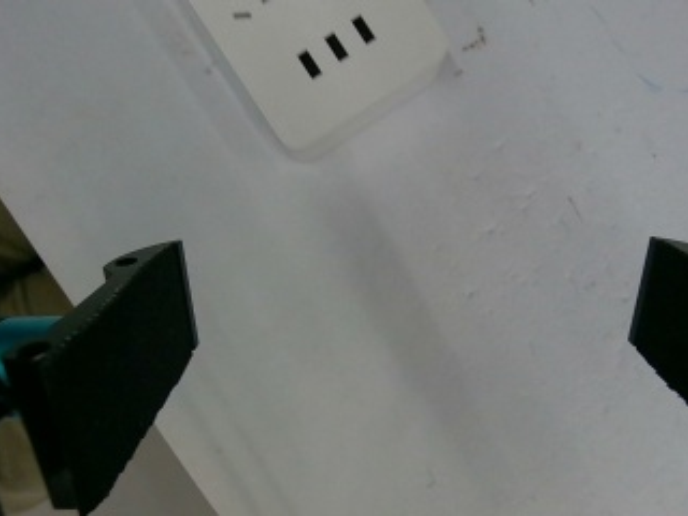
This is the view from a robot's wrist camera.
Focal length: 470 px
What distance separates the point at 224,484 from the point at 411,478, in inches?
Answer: My estimate is 3.7 inches.
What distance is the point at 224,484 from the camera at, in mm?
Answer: 238 millimetres, roughly.
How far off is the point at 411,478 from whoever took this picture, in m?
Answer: 0.236 metres, roughly.
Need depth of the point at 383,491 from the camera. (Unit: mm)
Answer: Approximately 237 millimetres.
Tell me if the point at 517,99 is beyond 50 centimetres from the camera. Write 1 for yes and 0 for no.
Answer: 0
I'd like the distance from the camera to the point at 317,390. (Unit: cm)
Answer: The point at 317,390 sits about 23.6 centimetres away.
